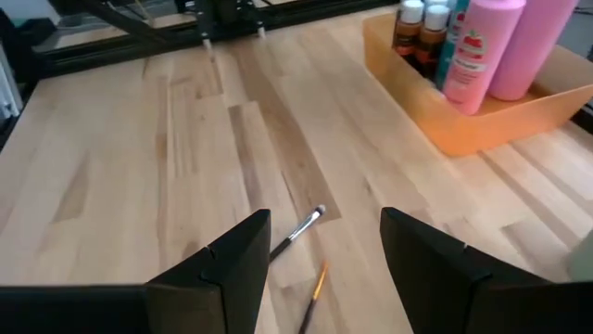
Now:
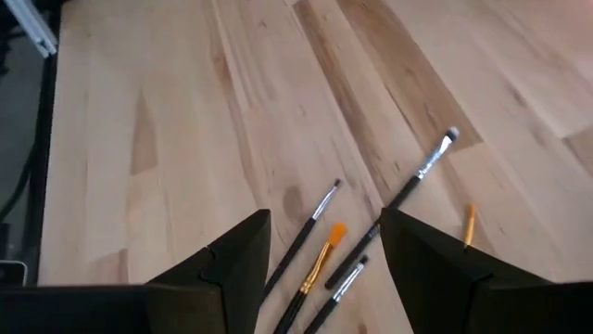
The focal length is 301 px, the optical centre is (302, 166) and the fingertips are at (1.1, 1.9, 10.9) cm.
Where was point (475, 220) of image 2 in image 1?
[326, 274]
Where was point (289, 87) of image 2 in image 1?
[211, 165]
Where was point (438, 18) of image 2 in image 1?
[328, 132]
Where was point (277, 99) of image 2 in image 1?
[199, 173]
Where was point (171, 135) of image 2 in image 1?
[102, 192]
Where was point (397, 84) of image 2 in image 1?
[290, 173]
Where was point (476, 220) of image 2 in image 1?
[327, 274]
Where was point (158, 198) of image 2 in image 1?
[72, 244]
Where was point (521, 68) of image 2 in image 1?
[374, 170]
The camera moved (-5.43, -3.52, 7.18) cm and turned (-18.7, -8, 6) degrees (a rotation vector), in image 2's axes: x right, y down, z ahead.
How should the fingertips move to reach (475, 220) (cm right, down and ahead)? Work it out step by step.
Same point in image 1: (326, 274)
Lens distortion: small
Corrected for the turn = (326, 274) rotated by (18.7, 8, -6) degrees = (372, 168)
Parallax in x = 372 - 475 = -103 px
Pixels from centre = 372 - 302 = 70 px
Depth = (focal length · move right - pixels from centre · move ahead) / parallax = (301 · (-5.43) - 70 · 7.18) / (-103) = (-1634.43 - 502.6) / (-103) = -2137.03 / (-103) = 20.7 cm
Right of the camera = (x - centre x) · depth / focal length = (475 - 302) · 20.7 / 301 = 11.9 cm
Down from the camera = (y - centre y) · depth / focal length = (220 - 166) · 20.7 / 301 = 3.7 cm
From the fingertips = (right, down, depth) - fingertips = (11.9, 3.7, 20.7) - (1.1, 1.9, 10.9) = (10.8, 1.8, 9.8) cm
Between the fingers? no
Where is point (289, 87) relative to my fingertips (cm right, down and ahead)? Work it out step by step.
Same point in image 1: (211, 165)
Lens distortion: small
Corrected for the turn = (211, 165) rotated by (18.7, 8, -6) degrees = (247, 73)
Parallax in x = 247 - 289 = -42 px
Pixels from centre = 247 - 302 = -55 px
Depth = (focal length · move right - pixels from centre · move ahead) / parallax = (301 · (-5.43) - (-55) · 7.18) / (-42) = (-1634.43 - (-394.9)) / (-42) = -1239.53 / (-42) = 29.5 cm
Right of the camera = (x - centre x) · depth / focal length = (289 - 302) · 29.5 / 301 = -1.3 cm
Down from the camera = (y - centre y) · depth / focal length = (87 - 166) · 29.5 / 301 = -7.7 cm
From the fingertips = (right, down, depth) - fingertips = (-1.3, -7.7, 29.5) - (1.1, 1.9, 10.9) = (-2.4, -9.6, 18.6) cm
Between the fingers? no
